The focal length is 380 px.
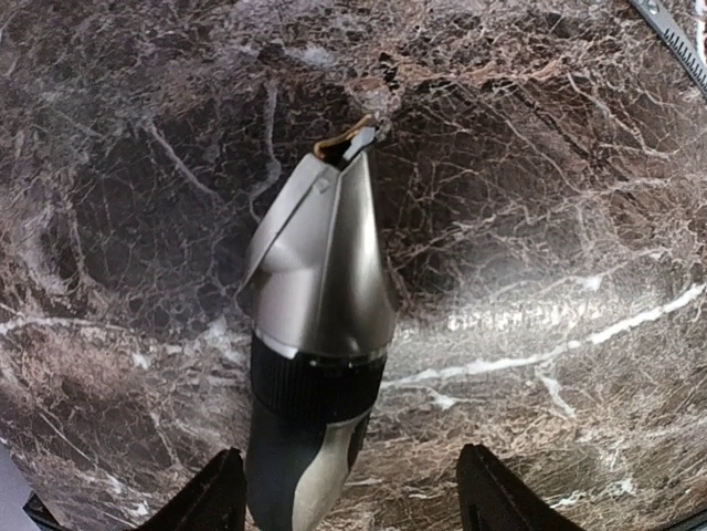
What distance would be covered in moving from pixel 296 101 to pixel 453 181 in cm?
5.3

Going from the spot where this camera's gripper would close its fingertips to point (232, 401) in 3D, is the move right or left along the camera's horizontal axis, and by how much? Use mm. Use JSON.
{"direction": "left", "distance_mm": 48}

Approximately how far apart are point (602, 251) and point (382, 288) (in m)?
0.089

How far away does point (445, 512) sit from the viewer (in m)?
0.161

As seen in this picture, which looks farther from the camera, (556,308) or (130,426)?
(130,426)

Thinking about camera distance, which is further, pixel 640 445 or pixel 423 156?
pixel 640 445

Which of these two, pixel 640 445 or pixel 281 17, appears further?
pixel 640 445

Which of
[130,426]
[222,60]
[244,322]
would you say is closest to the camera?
[222,60]

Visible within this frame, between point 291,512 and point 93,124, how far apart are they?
0.505 feet

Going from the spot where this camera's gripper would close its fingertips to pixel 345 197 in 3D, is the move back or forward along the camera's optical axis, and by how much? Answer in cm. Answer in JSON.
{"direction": "back", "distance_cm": 2.1}

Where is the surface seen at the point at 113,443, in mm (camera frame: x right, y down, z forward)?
(-123, 94, 162)

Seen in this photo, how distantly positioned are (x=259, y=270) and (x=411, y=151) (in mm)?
58

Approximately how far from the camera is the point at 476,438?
0.143 meters

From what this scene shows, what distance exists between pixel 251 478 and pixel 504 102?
0.149 m

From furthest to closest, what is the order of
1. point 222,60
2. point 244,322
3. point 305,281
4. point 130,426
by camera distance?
1. point 130,426
2. point 244,322
3. point 222,60
4. point 305,281

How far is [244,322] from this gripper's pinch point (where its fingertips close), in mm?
64

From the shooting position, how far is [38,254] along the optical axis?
0.420ft

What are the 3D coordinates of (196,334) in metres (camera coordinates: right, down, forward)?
(-0.056, 0.025, 0.134)

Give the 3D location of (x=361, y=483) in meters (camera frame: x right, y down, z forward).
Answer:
(0.008, 0.099, 0.155)

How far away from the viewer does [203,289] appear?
127 mm

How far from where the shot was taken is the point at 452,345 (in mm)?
128

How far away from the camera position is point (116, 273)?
5.03 inches

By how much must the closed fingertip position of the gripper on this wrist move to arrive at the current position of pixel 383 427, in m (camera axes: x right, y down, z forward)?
(0.013, 0.010, 0.050)

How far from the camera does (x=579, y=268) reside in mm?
116

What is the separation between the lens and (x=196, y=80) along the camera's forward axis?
4.09 inches

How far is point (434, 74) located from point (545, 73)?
3.6 centimetres

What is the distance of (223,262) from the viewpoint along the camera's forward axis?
4.86 inches
